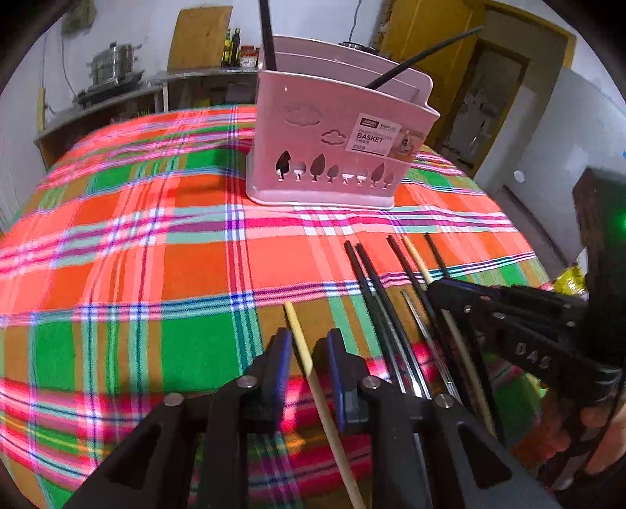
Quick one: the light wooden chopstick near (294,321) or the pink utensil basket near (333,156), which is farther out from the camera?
The pink utensil basket is more distant.
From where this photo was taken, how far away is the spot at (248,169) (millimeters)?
Maybe 209 mm.
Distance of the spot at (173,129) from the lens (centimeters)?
Depth: 27.7 cm.
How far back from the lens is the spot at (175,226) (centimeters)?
Somewhere near 15.4 cm.
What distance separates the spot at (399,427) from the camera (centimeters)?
It's roughly 5.6 cm from the lens.
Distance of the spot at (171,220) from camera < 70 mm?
No
